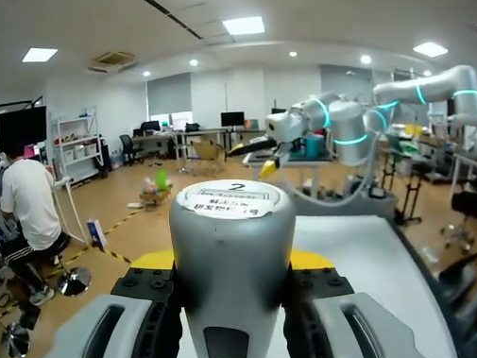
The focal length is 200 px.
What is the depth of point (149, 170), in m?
4.331
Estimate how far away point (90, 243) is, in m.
1.581
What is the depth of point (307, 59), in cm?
424.5
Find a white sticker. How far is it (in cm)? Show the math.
Location: (228, 207)
Edges: (188, 204), (272, 210)
Apparent span = √((272 − 188)² + (210 − 204)²) = 84 px
Physical span ≈ 3.0 cm
Distance from the camera = focal length × physical span ÷ apparent span = 200 × 3.0 ÷ 84 = 7.1 cm
